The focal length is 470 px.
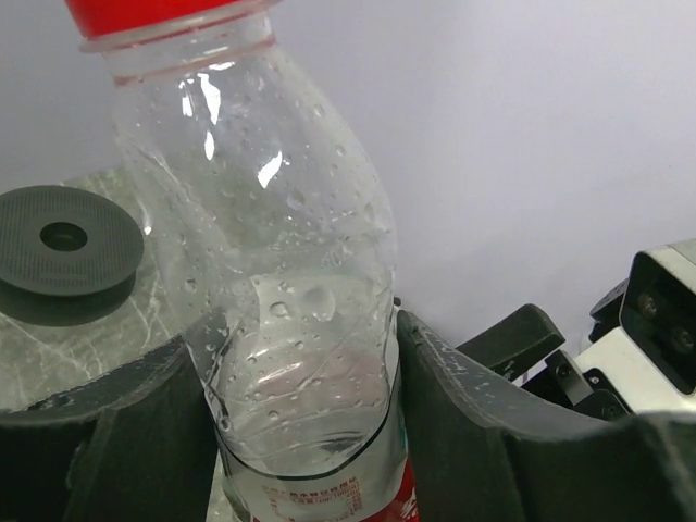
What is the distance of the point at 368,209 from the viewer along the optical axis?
0.10 m

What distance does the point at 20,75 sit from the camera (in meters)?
0.59

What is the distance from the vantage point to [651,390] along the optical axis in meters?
0.17

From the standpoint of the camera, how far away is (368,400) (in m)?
0.10

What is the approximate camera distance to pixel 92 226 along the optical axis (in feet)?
2.10

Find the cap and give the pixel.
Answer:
[160,11]

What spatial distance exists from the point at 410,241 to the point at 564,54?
1.331 ft

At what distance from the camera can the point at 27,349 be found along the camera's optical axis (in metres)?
0.55

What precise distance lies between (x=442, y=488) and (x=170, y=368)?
0.06 meters

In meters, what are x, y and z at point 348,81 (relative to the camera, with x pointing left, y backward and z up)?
(-0.001, -0.859, 0.329)

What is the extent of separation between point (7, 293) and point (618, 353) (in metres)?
0.64

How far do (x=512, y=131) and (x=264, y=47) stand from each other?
29.74 inches

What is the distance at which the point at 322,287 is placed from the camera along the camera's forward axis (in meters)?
0.10

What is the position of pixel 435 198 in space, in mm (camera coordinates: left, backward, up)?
(-160, -869, 115)

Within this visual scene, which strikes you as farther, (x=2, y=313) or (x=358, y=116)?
(x=358, y=116)

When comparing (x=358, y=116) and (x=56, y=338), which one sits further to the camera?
(x=358, y=116)

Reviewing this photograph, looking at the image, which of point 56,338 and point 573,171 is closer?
point 56,338

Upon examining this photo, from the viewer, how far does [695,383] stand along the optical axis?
0.16 m
